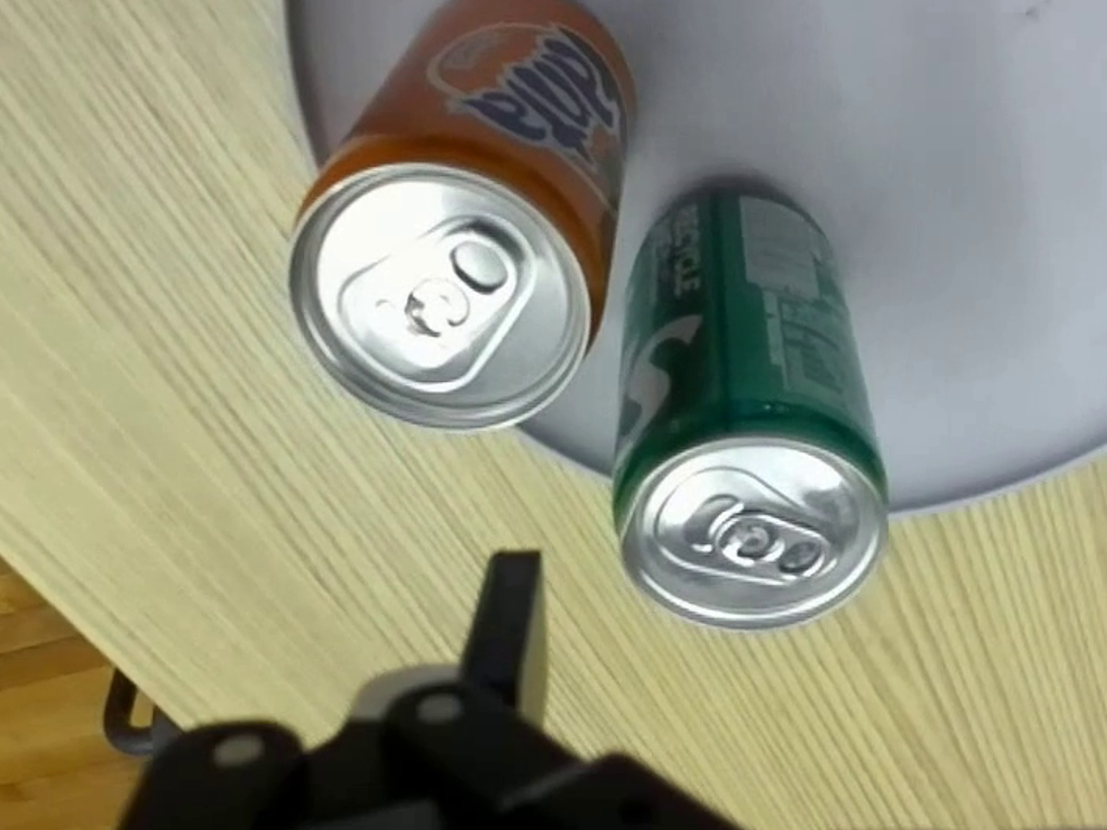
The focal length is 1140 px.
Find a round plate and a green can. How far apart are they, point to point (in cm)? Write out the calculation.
Round plate: pixel (1079, 178), depth ≈ 28.9 cm
Green can: pixel (750, 350), depth ≈ 23.1 cm
Gap in the image plane ≈ 10.2 cm
Depth gap = 28.9 - 23.1 = 5.8 cm
Total distance = √(gap in the image plane² + depth gap²) = √(10.2² + 5.8²) = 11.7 cm
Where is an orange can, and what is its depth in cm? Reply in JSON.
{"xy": [479, 209], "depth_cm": 19.0}
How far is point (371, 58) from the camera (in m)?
0.272
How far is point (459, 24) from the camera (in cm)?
24.1
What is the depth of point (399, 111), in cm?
20.1
